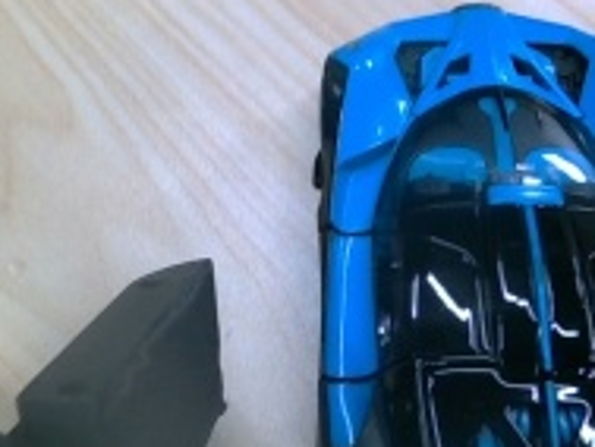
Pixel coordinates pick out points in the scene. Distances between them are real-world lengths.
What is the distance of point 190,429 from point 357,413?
25mm

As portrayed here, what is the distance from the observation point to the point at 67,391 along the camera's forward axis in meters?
0.066

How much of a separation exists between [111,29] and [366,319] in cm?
10.9

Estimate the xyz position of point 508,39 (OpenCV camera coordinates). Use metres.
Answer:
(0.043, -0.038, 0.138)

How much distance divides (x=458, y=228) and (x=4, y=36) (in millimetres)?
129

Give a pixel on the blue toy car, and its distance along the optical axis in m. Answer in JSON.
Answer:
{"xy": [505, 310], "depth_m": 0.093}

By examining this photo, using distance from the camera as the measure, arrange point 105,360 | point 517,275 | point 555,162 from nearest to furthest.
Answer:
point 105,360 → point 517,275 → point 555,162

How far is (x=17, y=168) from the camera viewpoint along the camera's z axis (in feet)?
0.515

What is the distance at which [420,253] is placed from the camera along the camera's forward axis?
4.08 inches

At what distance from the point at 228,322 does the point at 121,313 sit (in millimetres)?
53

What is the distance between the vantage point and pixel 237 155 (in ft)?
0.503

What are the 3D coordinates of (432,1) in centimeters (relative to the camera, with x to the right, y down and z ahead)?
(3.5, -5.6, 17.3)

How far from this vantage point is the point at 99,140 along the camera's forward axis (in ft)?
0.522

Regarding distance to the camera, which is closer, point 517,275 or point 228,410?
point 517,275

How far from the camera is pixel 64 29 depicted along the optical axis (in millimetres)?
178

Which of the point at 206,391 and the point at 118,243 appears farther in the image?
the point at 118,243

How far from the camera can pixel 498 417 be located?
87mm

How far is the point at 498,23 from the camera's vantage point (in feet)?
0.464
